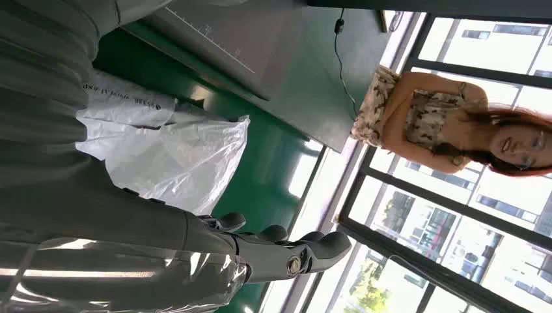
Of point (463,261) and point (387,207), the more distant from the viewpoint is point (387,207).
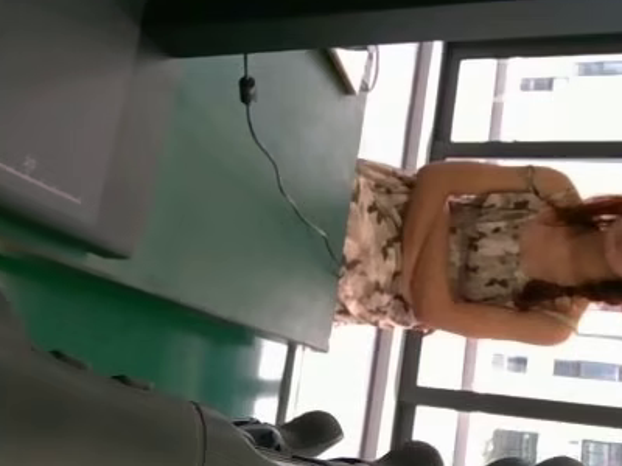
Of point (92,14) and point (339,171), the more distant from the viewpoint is point (339,171).
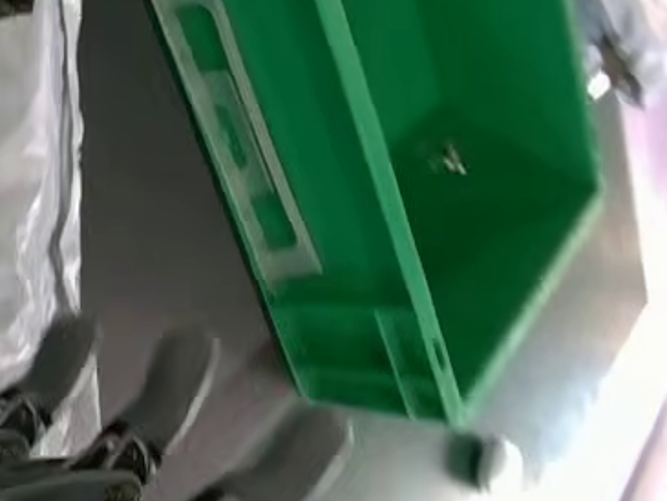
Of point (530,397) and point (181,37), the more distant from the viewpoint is point (530,397).
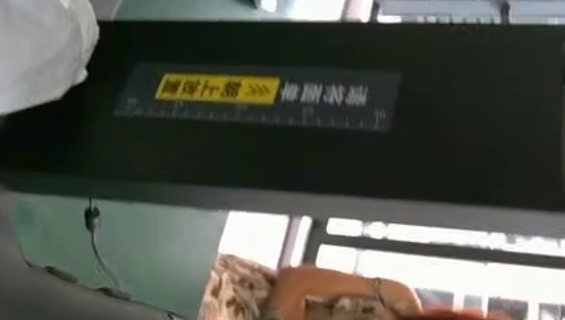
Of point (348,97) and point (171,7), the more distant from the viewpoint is point (171,7).
